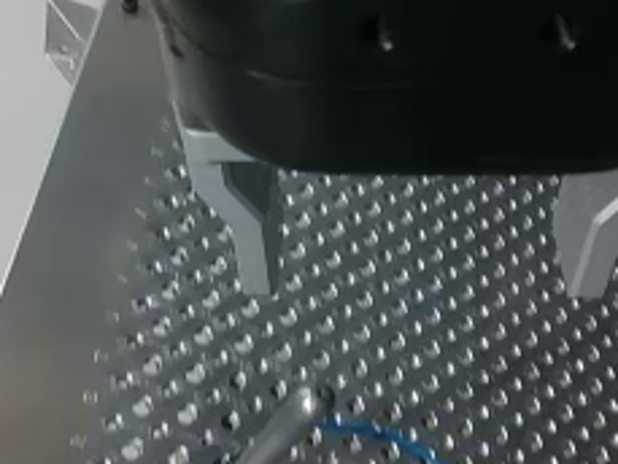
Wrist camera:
From where the picture was taken, the plain post at (x=273, y=438) is about 10 inches away.
The spot at pixel (x=422, y=395) lies at roughly 17 inches from the camera.
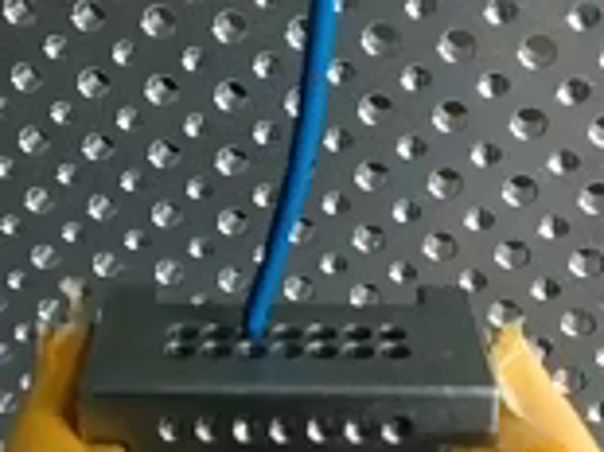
From where the picture was taken, the dark grey rectangular connector at (x=286, y=352) is about 5 inches away.
The spot at pixel (x=111, y=348) lies at roughly 5 inches from the camera.
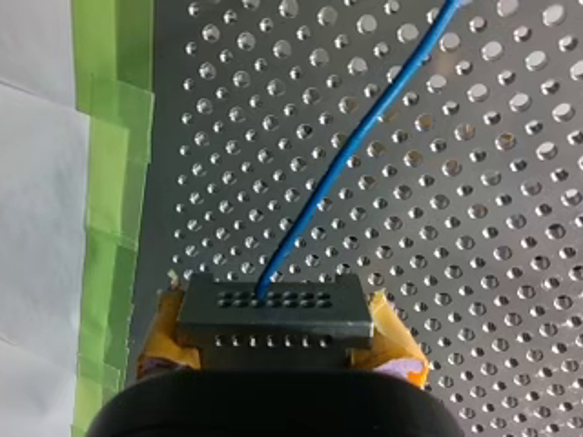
From where the picture was taken, the black connector at (x=274, y=306) is about 5 inches away.
The perforated desk at (x=518, y=226) lies at roughly 12 inches from the camera.
